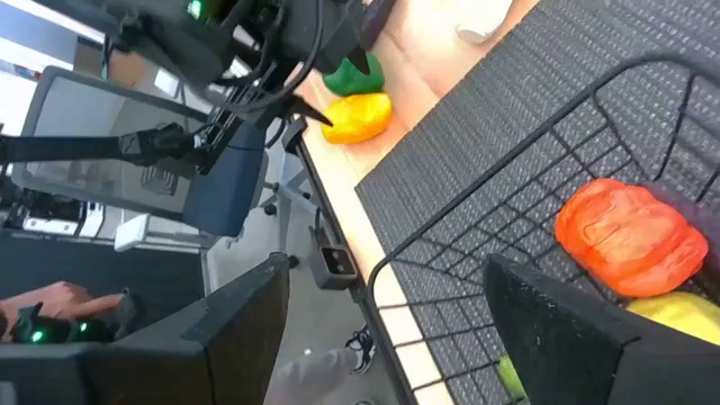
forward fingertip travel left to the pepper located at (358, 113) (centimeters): 35.3
